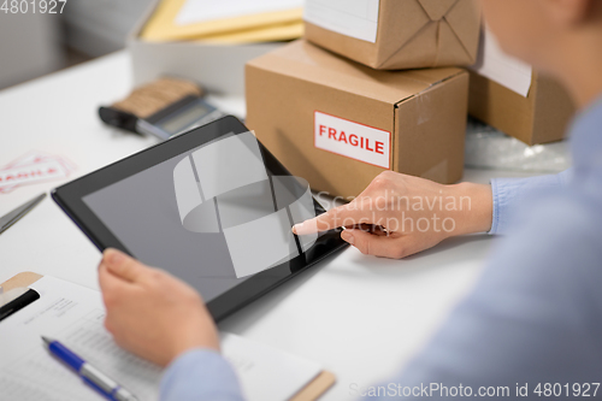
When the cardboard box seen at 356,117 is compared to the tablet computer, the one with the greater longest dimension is the tablet computer.
